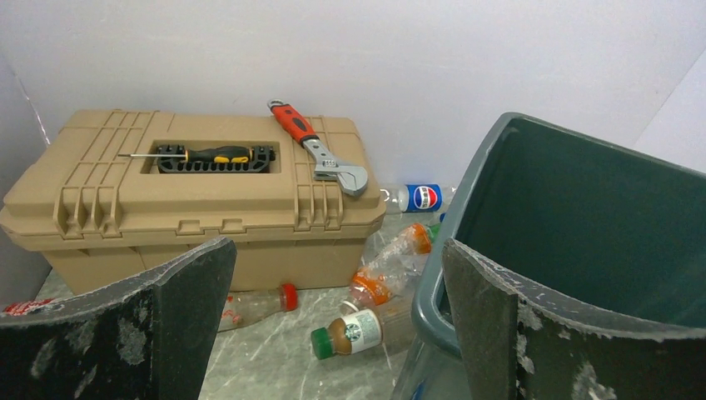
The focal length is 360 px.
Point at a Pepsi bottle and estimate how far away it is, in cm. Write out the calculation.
Position in the image: (408, 197)
Opposite edges: (418, 184), (419, 211)
Apparent size = sqrt((419 - 418)**2 + (211 - 184)**2) = 27 px
Physical size ~ 5.7 cm
Depth = focal length * physical size / apparent size = 360 * 5.7 / 27 = 76.0 cm
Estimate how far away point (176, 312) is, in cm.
10.0
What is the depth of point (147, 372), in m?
0.087
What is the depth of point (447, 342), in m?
0.175
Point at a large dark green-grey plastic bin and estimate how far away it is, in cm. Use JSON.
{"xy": [567, 202], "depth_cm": 41.0}
